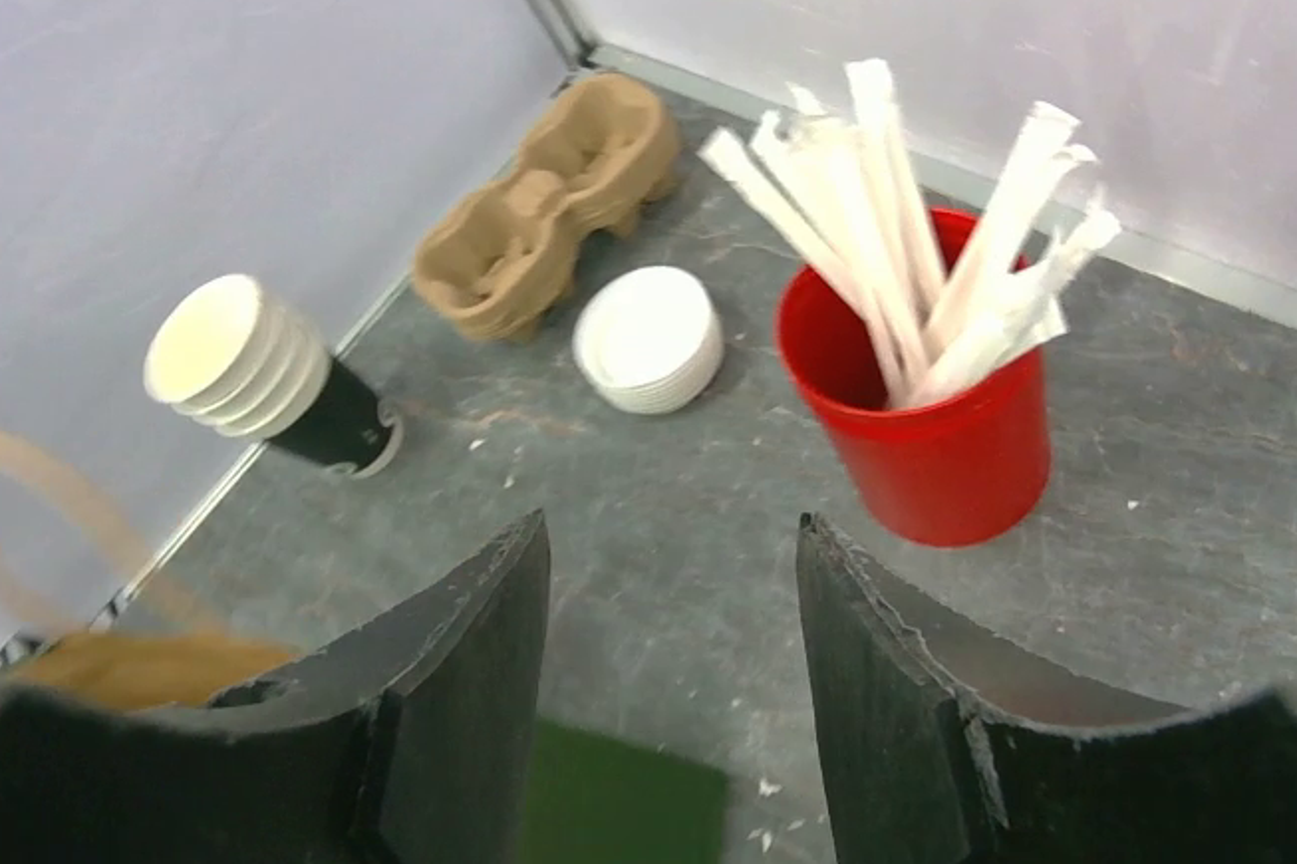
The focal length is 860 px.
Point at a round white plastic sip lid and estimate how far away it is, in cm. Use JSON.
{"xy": [646, 320], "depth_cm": 54.9}
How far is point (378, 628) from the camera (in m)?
0.09
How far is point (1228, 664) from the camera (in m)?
0.38
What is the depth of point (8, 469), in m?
0.67
